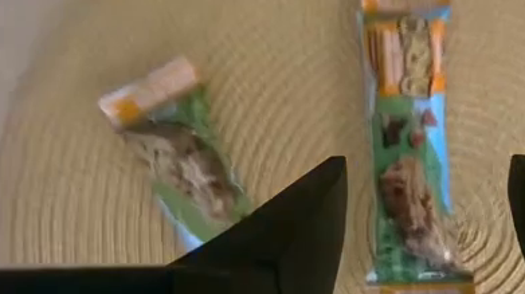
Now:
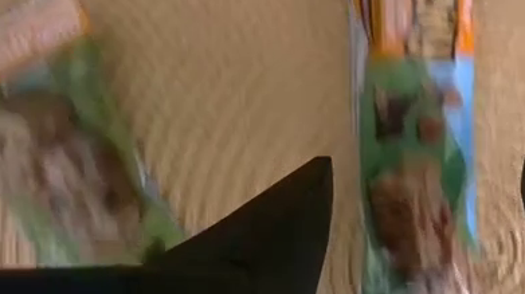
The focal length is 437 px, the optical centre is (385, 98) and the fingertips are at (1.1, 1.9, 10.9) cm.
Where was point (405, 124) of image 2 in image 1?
[401, 137]
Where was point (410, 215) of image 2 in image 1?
[405, 195]
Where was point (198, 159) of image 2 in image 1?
[265, 162]
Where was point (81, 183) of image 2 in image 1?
[203, 178]
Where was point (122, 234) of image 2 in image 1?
[225, 210]
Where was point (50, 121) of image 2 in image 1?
[183, 140]
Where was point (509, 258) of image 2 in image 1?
[475, 225]
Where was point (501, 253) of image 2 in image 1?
[468, 220]
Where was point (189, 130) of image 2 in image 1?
[259, 144]
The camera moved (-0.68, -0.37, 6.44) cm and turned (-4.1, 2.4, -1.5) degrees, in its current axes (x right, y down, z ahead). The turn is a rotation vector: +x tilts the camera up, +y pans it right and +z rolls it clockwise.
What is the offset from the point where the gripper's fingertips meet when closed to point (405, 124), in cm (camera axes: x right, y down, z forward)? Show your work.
Same point in image 1: (401, 137)
Lens distortion: small
With the camera's turn undone = (401, 137) rotated by (4.1, -2.4, 1.5) degrees = (382, 106)
Shift in x = 382 - 405 = -23 px
Pixels from centre = 382 - 385 = -3 px
Depth = (focal length × move right - pixels from centre × move ahead) / shift = (437 × (-0.68) - (-3) × 6.44) / (-23) = (-297.16 - (-19.32)) / (-23) = -277.84 / (-23) = 12.1 cm
Right of the camera = (x - centre x) × depth / focal length = (405 - 385) × 12.1 / 437 = 0.6 cm
Down from the camera = (y - centre y) × depth / focal length = (124 - 98) × 12.1 / 437 = 0.7 cm
From the fingertips = (right, down, depth) - fingertips = (0.6, 0.7, 12.1) - (1.1, 1.9, 10.9) = (-0.5, -1.2, 1.2) cm
If I closed now, would that point be between the fingertips? no
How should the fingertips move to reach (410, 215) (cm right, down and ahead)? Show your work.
Same point in image 1: (405, 195)
Lens distortion: small
With the camera's turn undone = (405, 195) rotated by (4.1, -2.4, 1.5) degrees = (384, 163)
Shift in y = 163 - 215 = -52 px
Pixels from centre = 163 - 98 = 65 px
Depth = (focal length × move down - pixels from centre × move ahead) / shift = (437 × (-0.37) - 65 × 6.44) / (-52) = (-161.69 - 418.6) / (-52) = -580.29 / (-52) = 11.2 cm
Right of the camera = (x - centre x) × depth / focal length = (410 - 385) × 11.2 / 437 = 0.6 cm
Down from the camera = (y - centre y) × depth / focal length = (215 - 98) × 11.2 / 437 = 3.0 cm
From the fingertips = (right, down, depth) - fingertips = (0.6, 3.0, 11.2) - (1.1, 1.9, 10.9) = (-0.5, 1.1, 0.3) cm
If I closed now, would that point be between the fingertips? maybe
